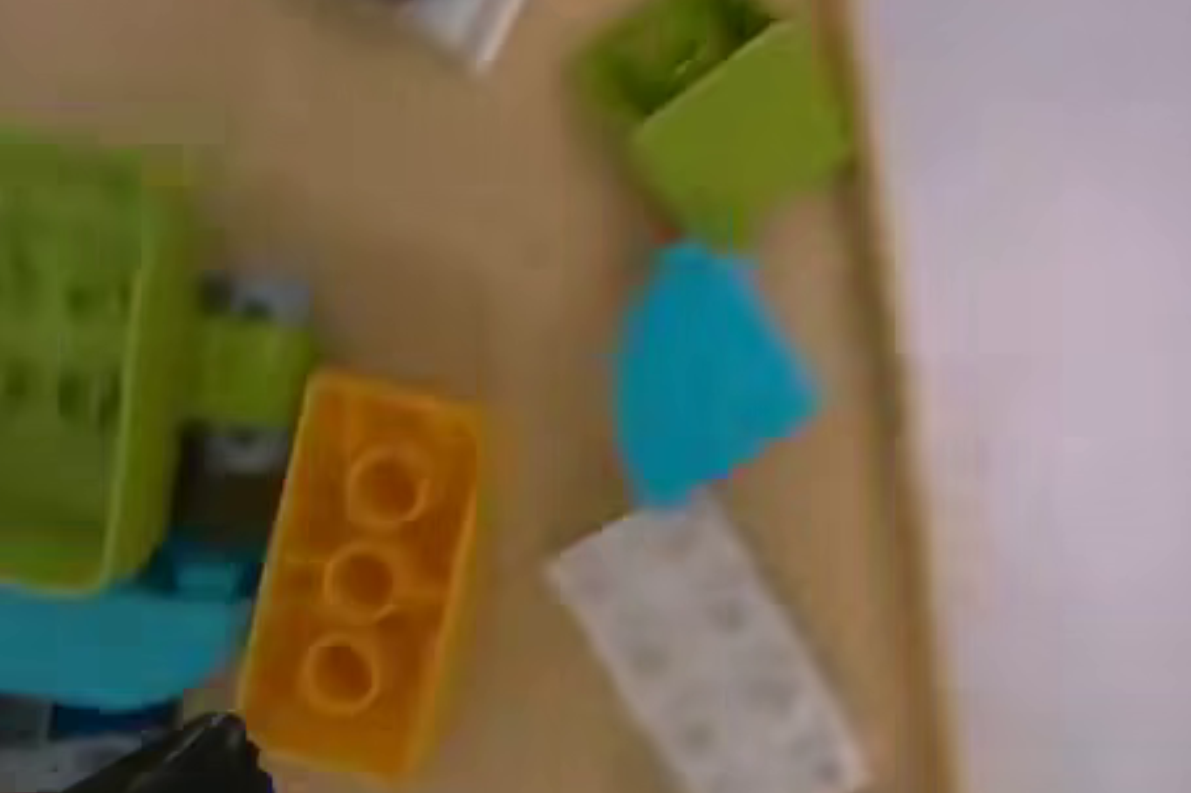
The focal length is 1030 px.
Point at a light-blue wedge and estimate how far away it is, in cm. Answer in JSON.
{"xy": [708, 370], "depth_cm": 16.2}
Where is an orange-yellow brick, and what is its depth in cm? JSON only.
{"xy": [365, 577], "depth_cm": 16.8}
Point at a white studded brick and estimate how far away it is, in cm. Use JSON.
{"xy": [708, 671], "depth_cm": 18.8}
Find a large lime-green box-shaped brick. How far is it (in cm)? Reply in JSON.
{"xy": [22, 370], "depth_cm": 15.4}
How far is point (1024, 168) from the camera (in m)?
0.190
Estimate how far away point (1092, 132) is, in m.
0.190
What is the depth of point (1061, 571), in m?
0.195
